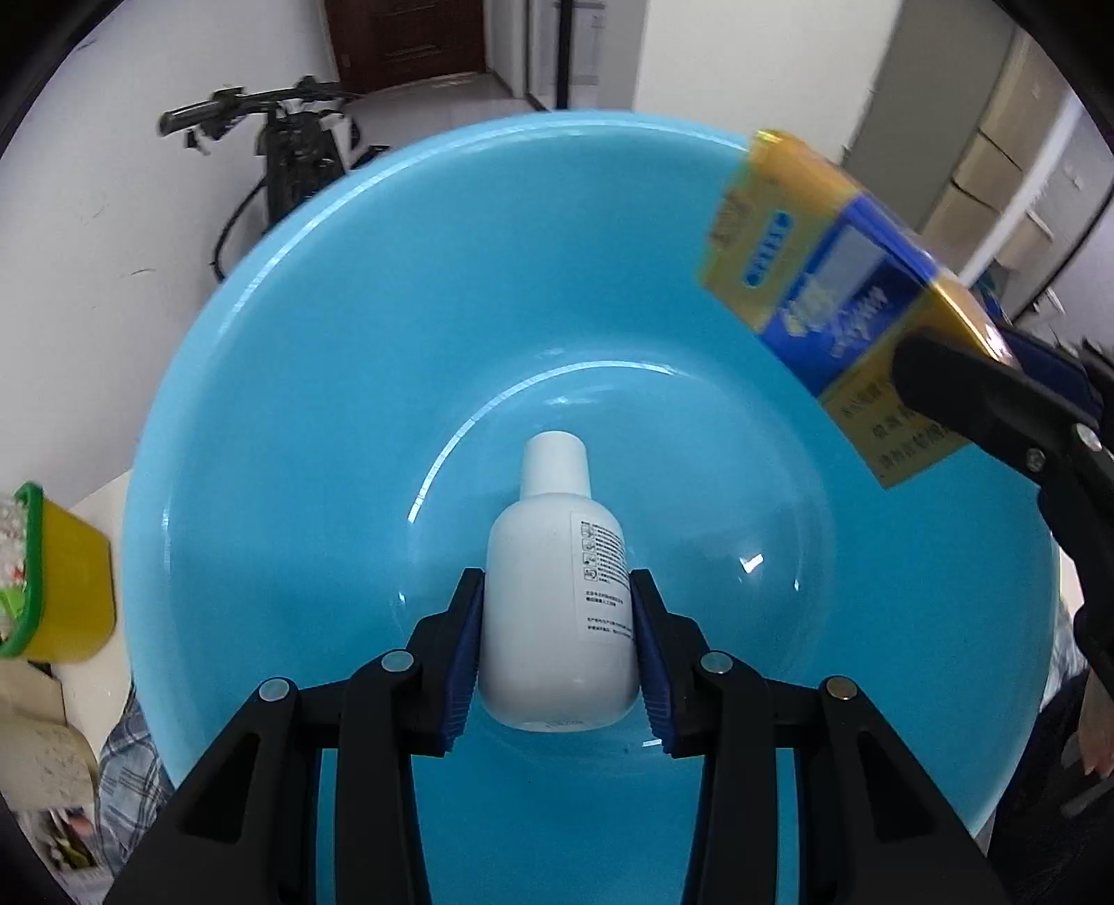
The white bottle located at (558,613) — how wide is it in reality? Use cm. Just about 3.5 cm.
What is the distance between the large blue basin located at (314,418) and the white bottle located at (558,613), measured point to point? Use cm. The distance is about 10.2 cm.
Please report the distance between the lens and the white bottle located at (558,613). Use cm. Estimated at 8.9 cm.
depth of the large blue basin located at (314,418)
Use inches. Close to 5.0 in.
